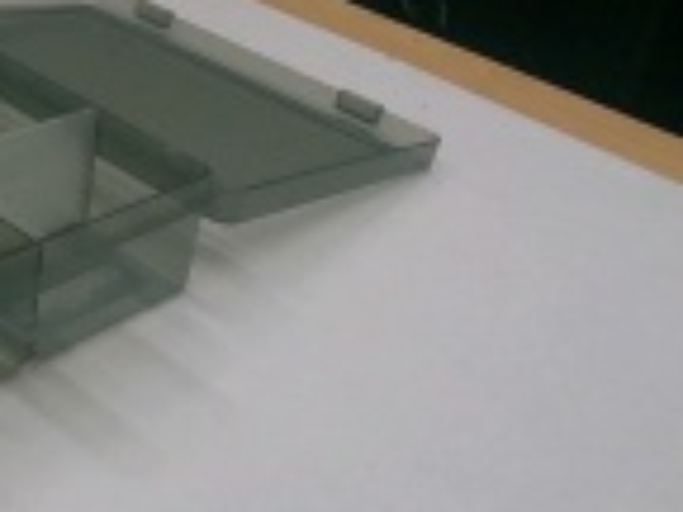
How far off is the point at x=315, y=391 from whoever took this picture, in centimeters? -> 28.5 centimeters.
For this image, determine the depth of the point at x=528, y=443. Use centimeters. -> 28.7 centimeters.
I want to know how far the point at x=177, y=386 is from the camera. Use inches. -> 10.8 inches.
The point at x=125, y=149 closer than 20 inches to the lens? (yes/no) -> Yes.
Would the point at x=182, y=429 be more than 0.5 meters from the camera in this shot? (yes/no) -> No.
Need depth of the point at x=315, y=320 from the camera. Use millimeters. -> 313 millimeters.
